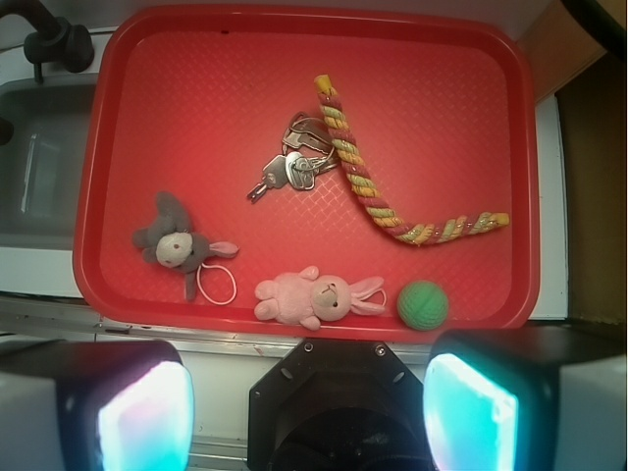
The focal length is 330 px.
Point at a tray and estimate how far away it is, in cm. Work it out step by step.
Pixel: (203, 83)
Edges: (86, 160), (536, 185)
Apparent size = √((536 - 86)² + (185 - 160)²) = 451 px
True size ≈ 41.6 cm
Distance from the camera = focal length · true size / apparent size = 330 · 41.6 / 451 = 30.4 cm
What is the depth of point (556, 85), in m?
0.258
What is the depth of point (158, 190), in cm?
30.3
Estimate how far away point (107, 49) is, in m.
0.312
